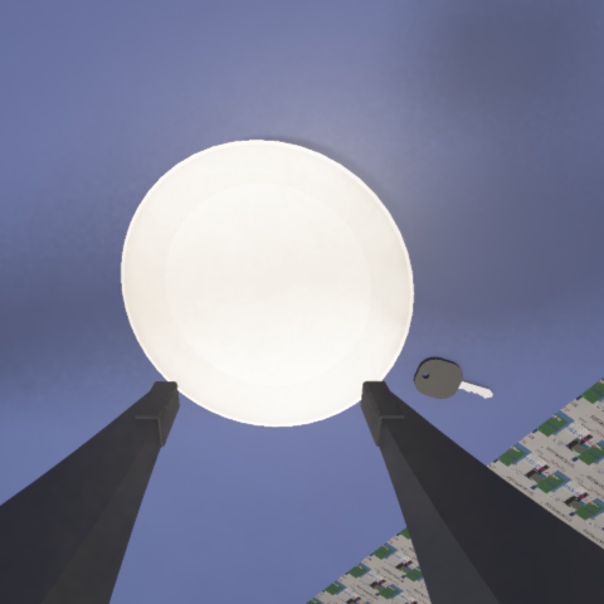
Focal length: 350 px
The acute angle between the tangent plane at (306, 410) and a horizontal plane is 45 deg.
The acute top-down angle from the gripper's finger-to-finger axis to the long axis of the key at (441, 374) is 13 deg.
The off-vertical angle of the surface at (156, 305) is 54 deg.
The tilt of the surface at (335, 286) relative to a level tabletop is 0 deg.
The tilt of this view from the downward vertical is 20 deg.
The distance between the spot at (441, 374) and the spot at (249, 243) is 0.137 m.
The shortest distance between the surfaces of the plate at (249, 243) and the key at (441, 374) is 0.024 m.
